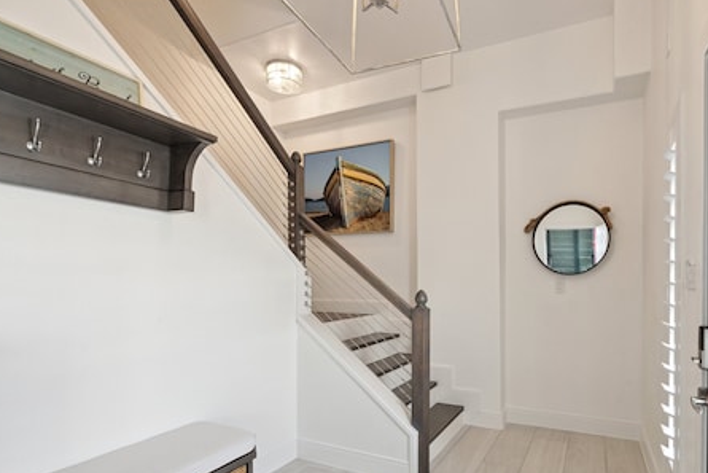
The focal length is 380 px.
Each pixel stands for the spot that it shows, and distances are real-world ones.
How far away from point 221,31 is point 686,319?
159 inches

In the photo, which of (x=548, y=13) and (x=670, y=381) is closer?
(x=670, y=381)

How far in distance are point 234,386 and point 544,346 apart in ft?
8.04

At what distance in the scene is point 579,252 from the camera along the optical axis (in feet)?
9.53

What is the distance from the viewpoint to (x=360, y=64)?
392 cm

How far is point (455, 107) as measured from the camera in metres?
3.44

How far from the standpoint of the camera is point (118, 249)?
6.09 feet

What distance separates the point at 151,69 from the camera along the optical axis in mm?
3656

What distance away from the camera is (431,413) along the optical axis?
2.92 meters

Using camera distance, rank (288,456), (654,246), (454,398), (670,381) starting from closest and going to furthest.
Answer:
(670,381) < (654,246) < (288,456) < (454,398)

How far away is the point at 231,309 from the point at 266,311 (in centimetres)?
26

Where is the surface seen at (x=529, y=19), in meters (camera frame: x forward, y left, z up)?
(3.00, -1.40, 1.68)

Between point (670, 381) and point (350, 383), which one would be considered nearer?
point (670, 381)

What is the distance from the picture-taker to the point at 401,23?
3230mm

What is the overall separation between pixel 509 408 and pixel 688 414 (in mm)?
1993

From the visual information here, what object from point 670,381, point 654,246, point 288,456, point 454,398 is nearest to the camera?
point 670,381

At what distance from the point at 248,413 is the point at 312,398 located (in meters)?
0.43

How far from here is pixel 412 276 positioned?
150 inches

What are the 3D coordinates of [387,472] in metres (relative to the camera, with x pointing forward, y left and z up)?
(2.23, -0.22, -1.46)

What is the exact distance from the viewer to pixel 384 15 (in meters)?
3.16

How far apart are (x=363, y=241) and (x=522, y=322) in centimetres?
183

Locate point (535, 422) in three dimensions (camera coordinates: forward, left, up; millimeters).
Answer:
(2965, -1570, -1607)

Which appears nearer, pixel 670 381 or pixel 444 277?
pixel 670 381
